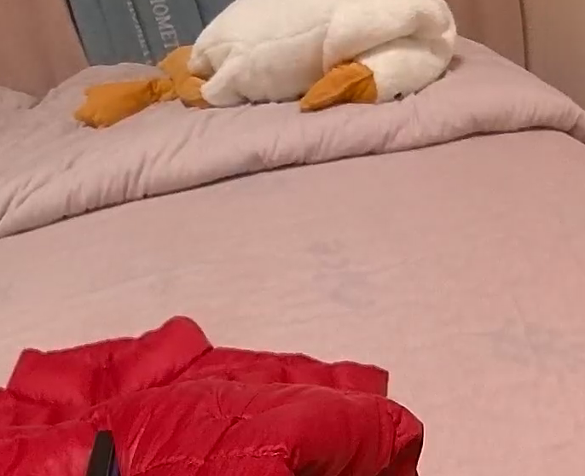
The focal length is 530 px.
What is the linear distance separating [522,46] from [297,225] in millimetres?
1216

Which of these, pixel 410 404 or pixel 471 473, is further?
pixel 410 404

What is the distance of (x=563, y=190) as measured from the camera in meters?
0.65

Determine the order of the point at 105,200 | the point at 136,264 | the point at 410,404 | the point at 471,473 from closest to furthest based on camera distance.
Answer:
the point at 471,473, the point at 410,404, the point at 136,264, the point at 105,200

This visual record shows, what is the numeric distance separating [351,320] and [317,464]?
1.313 feet

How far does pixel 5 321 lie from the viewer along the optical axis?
1.871 ft

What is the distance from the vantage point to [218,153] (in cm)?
80.1

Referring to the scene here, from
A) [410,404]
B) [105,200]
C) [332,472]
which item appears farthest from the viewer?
[105,200]

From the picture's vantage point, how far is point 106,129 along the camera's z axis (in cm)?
98.1

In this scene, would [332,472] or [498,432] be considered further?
[498,432]

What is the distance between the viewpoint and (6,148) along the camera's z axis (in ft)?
3.37

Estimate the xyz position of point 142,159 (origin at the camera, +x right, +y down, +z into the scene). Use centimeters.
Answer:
(-22.9, -12.6, 80.3)

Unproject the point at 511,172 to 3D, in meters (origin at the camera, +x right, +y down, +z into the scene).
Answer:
(0.312, -0.098, 0.701)

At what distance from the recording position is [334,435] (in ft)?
0.32

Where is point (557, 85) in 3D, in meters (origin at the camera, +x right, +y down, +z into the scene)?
(0.789, -0.455, 1.366)

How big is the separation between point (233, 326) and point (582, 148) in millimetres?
628

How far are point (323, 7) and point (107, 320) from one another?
1.984 feet

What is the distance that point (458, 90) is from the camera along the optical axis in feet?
2.77

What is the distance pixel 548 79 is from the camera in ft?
4.58

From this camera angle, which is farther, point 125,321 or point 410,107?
point 410,107

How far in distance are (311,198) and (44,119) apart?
793 millimetres

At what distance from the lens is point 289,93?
2.944 feet

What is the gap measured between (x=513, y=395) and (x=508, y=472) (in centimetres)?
7.3
